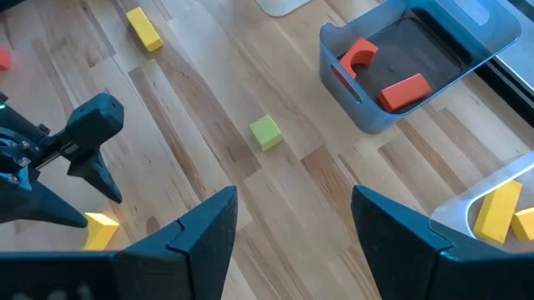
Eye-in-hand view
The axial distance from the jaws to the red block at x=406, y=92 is 10.1 inches.
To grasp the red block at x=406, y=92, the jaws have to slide right.
